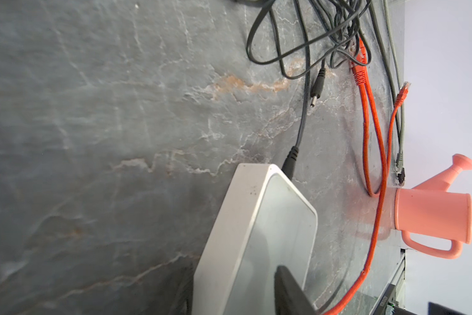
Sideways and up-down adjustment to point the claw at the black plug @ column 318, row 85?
8.2 cm to the right / 5.7 cm up
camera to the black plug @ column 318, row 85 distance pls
around 19.0 cm
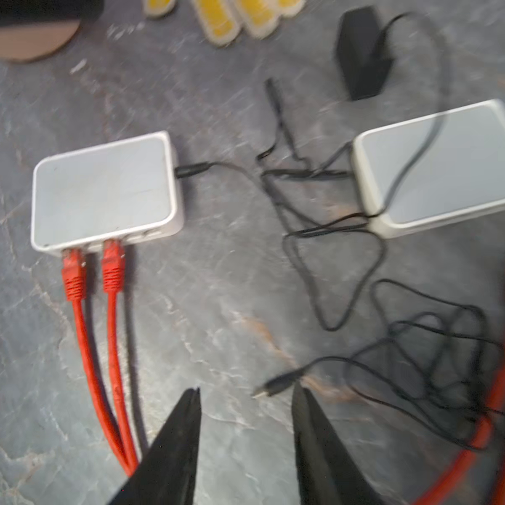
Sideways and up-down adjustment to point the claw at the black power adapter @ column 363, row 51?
8.7 cm to the right / 11.1 cm up
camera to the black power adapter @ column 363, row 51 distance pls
around 20.2 cm
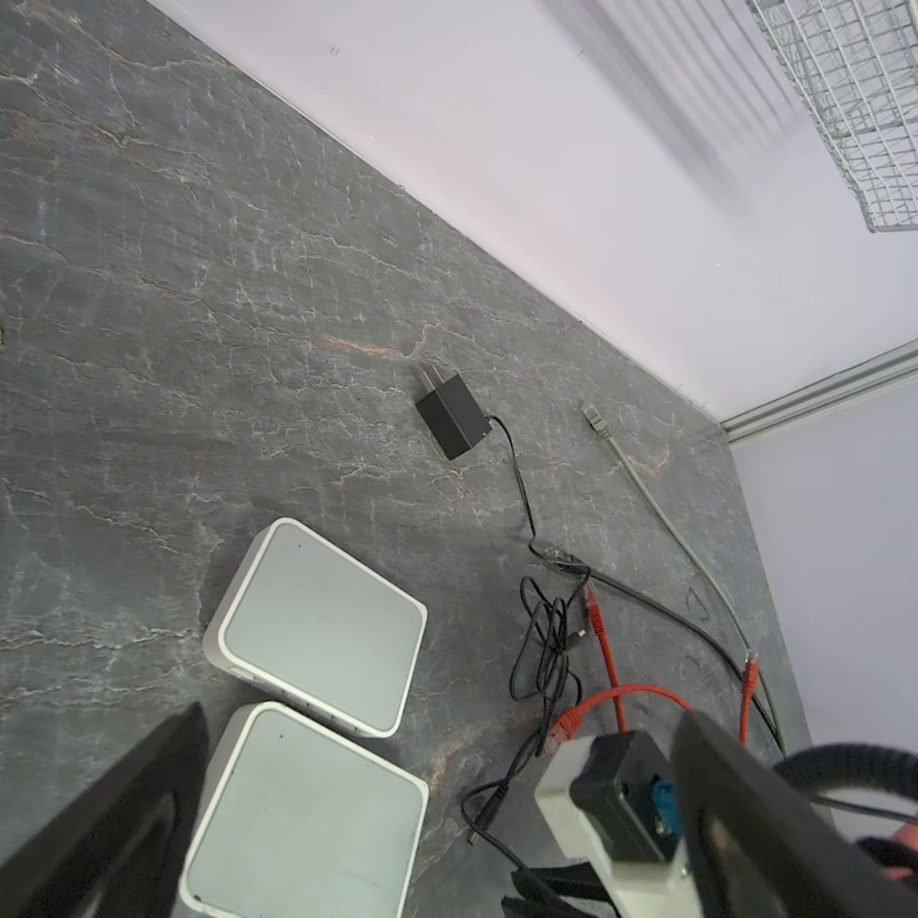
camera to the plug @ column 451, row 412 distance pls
around 37.0 cm
